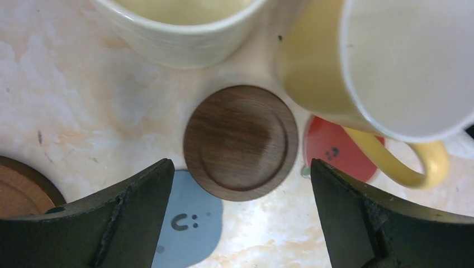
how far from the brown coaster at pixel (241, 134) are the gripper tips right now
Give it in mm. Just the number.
39
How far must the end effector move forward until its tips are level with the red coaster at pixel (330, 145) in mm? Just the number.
44
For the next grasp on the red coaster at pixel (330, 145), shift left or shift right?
right
